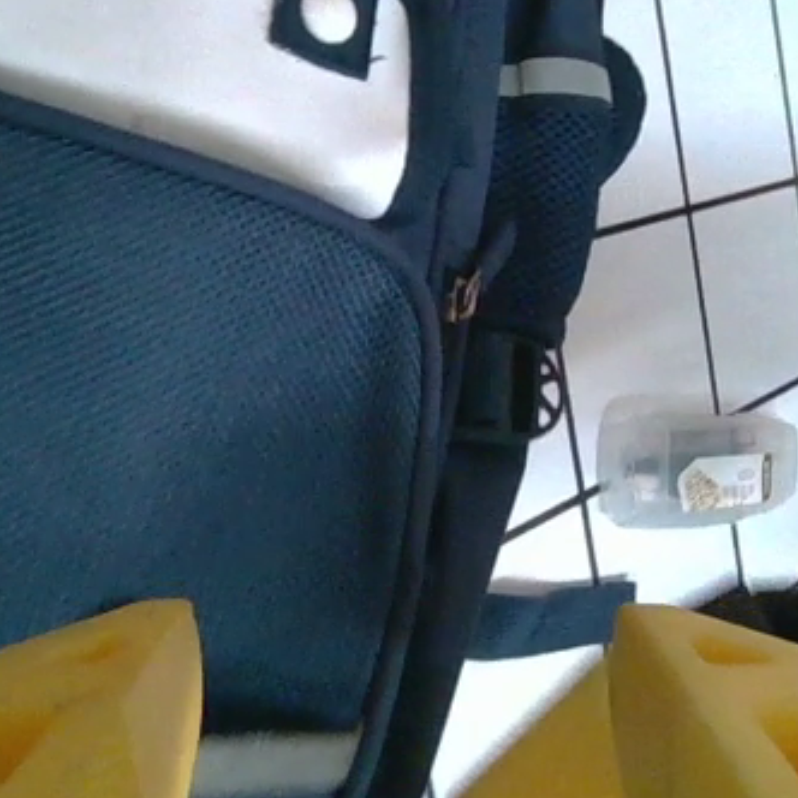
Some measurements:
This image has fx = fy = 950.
Input: Is a rightward sweep from the image centre the one that risks meeting the large dark navy fabric backpack at pixel x=133, y=106?
Output: no
Input: To set a sponge in the opposite half of the image from the part of the large dark navy fabric backpack at pixel x=133, y=106, should the robot put it in the left or right half?
Output: right
